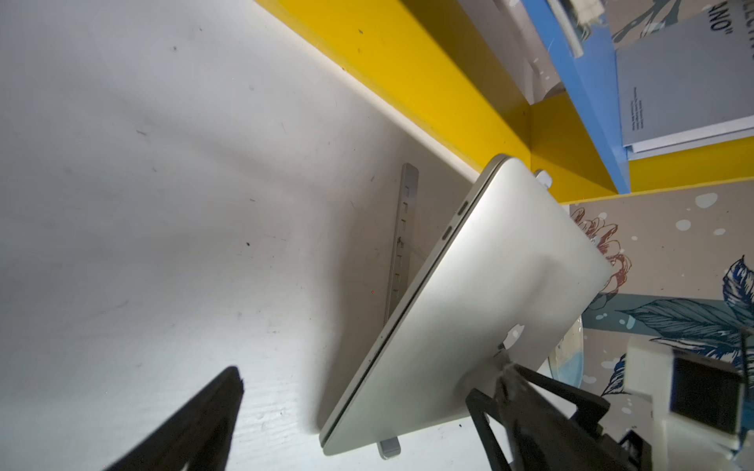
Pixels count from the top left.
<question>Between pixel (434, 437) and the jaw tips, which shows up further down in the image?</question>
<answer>pixel (434, 437)</answer>
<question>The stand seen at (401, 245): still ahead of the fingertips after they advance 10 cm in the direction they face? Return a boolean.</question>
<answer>true</answer>
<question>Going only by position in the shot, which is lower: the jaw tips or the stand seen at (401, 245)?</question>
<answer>the jaw tips</answer>
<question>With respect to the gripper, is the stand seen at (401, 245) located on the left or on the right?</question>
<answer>right</answer>
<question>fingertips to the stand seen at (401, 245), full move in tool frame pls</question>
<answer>right: 2.9 cm, down: 4.5 cm and forward: 16.8 cm</answer>
